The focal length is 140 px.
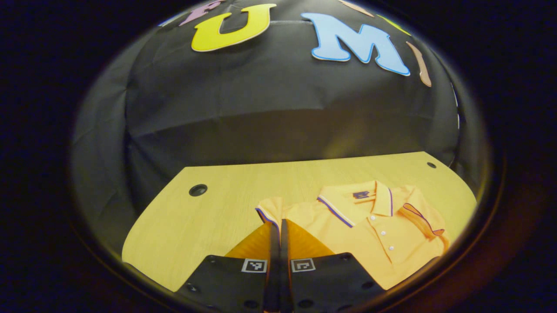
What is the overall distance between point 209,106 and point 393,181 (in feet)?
2.004

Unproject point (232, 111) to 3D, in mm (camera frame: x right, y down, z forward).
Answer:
(-139, -171, 380)

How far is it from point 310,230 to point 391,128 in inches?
19.03

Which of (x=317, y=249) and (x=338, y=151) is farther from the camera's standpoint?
(x=338, y=151)

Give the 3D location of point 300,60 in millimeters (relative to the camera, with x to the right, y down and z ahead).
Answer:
(62, -332, 302)

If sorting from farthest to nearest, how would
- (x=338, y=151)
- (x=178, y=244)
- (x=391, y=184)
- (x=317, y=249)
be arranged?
(x=338, y=151) > (x=391, y=184) > (x=178, y=244) > (x=317, y=249)

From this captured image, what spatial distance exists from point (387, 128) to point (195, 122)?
0.678 metres

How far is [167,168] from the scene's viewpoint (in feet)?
1.642

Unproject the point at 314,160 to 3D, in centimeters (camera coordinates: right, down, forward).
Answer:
(11.6, -0.1, 43.8)

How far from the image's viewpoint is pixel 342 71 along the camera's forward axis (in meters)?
0.305

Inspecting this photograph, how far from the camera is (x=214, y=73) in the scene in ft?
1.061

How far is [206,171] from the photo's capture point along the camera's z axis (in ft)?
1.343

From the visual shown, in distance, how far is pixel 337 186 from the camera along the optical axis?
29.6cm

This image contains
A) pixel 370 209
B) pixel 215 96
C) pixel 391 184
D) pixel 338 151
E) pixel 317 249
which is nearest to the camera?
pixel 317 249

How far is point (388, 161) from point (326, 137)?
0.873ft

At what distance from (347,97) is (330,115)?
0.090 m

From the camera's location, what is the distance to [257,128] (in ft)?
1.330

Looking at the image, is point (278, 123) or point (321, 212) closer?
point (321, 212)

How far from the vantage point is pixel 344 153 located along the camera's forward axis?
1.429 ft

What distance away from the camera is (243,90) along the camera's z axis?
1.151 ft

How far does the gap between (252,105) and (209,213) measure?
0.339 m

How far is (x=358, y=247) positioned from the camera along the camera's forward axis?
0.151 m

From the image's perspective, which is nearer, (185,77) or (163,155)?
(185,77)
